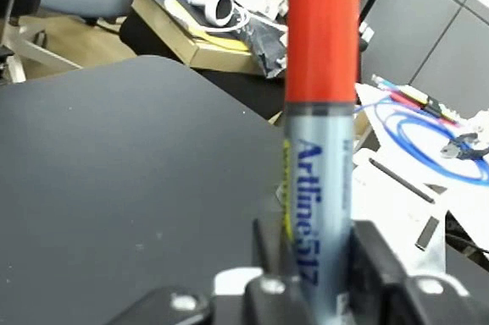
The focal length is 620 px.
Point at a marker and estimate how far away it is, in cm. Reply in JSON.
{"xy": [323, 34], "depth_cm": 14.9}
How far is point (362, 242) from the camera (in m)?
0.153
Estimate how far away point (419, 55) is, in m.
2.854
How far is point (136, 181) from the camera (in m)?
0.556
